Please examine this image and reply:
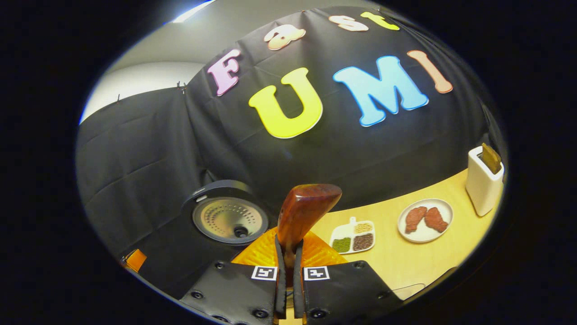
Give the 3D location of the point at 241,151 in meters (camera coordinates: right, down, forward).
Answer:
(-0.259, -0.086, 0.761)

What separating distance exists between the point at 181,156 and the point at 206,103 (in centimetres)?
43.8

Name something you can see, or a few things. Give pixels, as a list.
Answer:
- table (405,262)
- white chopstick holder (484,180)

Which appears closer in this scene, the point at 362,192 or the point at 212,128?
the point at 362,192

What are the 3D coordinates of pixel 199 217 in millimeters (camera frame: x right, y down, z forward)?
(-224, 147, 287)

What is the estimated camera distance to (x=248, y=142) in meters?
0.733

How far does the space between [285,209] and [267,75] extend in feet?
2.483

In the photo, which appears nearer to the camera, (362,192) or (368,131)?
(368,131)

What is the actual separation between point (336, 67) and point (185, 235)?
1272 mm

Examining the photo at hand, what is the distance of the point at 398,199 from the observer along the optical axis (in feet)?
1.536

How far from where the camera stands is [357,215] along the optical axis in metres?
0.529

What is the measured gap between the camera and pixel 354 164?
0.588 meters

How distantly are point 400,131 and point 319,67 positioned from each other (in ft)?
1.563

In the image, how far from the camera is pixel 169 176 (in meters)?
0.667

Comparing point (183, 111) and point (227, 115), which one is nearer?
point (227, 115)

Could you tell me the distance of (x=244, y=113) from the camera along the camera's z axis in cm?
69.6

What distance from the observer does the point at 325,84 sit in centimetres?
52.0

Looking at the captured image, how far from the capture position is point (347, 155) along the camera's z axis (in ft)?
1.934
